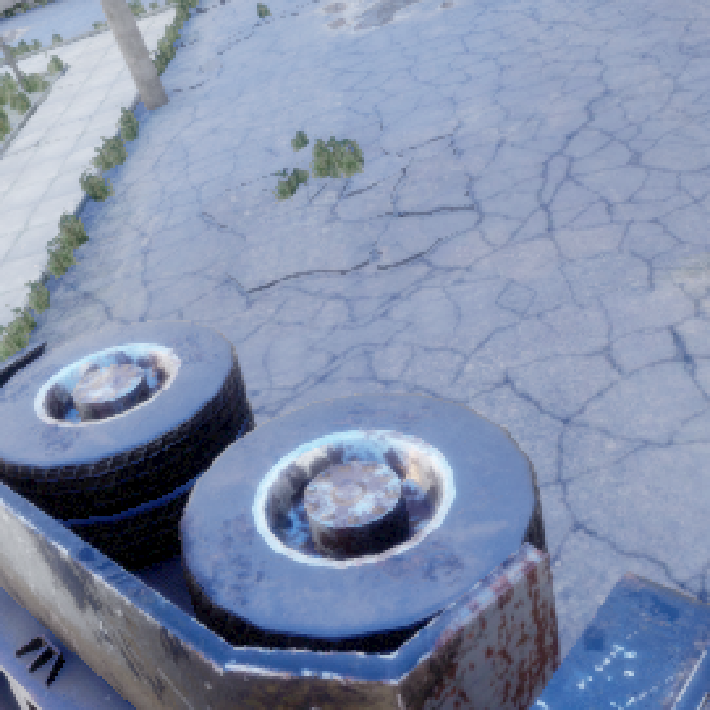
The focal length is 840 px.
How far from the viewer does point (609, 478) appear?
20.7 ft

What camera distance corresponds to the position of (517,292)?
8.22 metres

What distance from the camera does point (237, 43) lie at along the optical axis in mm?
18140

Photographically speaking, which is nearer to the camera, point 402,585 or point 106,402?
point 402,585

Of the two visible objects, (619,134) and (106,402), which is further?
(619,134)

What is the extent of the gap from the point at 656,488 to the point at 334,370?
3074mm

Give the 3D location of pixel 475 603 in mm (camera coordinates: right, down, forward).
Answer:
(326, 681, 2525)

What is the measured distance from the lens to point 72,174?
47.6 feet

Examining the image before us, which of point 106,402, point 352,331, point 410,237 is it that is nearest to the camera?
point 106,402

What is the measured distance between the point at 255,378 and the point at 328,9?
12657mm

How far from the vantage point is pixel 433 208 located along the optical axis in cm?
983

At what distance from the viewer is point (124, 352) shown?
4336 mm

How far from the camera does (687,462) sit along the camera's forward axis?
20.4ft

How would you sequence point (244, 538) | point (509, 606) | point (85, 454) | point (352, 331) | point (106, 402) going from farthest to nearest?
point (352, 331), point (106, 402), point (85, 454), point (244, 538), point (509, 606)

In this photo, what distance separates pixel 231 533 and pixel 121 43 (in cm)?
1453

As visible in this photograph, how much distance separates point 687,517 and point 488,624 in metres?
3.81

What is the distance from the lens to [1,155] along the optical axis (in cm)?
1670

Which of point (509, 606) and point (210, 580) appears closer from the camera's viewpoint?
point (509, 606)

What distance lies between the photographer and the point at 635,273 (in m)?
7.94

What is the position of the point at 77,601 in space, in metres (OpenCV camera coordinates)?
(-1.03, 0.88, 3.14)

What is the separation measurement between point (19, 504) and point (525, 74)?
10.7 metres

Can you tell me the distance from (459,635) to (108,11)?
15.2 m

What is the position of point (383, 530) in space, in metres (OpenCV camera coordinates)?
(0.08, 0.58, 2.99)
